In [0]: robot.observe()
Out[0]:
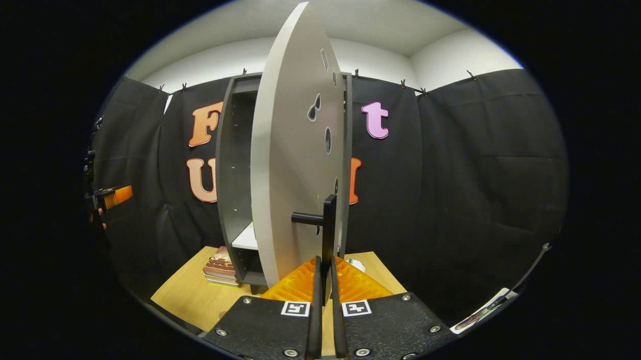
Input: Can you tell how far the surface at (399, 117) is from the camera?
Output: About 38.2 centimeters
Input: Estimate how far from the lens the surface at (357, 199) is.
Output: About 39.3 centimeters
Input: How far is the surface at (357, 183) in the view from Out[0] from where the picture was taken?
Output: About 39.0 centimeters
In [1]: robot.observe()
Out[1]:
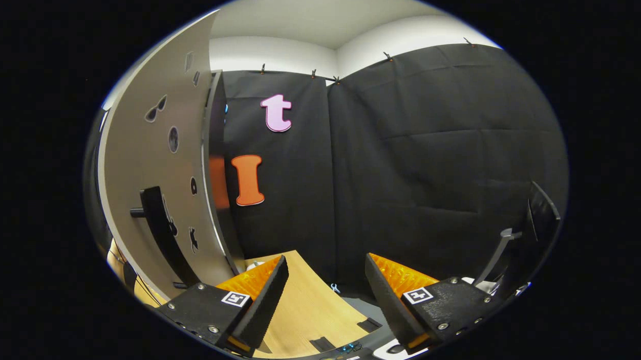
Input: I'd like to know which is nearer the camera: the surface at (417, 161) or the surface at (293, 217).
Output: The surface at (417, 161)
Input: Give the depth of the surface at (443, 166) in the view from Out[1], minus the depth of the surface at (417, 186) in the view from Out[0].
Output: -18.5 centimeters
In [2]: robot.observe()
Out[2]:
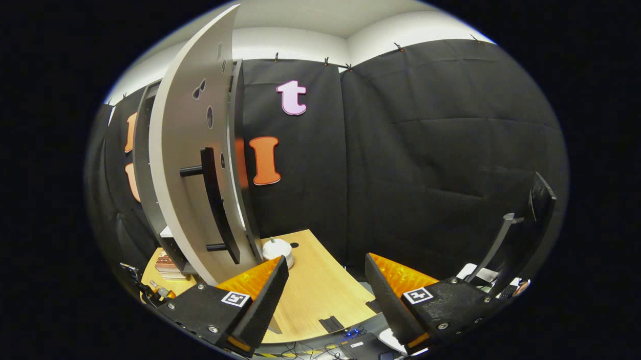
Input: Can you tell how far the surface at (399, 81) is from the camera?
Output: About 26.1 centimeters
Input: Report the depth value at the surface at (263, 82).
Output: About 32.5 centimeters
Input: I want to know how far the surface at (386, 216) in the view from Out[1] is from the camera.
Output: About 31.5 centimeters
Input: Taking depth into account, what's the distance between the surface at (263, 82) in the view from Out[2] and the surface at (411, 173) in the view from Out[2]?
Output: About 42.2 centimeters
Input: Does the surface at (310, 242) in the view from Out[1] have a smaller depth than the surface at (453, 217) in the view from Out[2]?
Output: No
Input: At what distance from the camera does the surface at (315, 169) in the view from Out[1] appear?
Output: About 41.9 centimeters
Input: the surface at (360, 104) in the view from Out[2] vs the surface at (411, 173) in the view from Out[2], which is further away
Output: The surface at (360, 104) in the view from Out[2]
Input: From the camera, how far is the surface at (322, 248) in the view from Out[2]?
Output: About 32.4 centimeters
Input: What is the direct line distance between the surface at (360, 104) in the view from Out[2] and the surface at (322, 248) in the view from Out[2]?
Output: About 41.3 centimeters
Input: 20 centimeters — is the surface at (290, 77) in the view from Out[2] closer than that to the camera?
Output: No
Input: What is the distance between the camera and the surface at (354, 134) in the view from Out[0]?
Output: About 37.7 centimeters
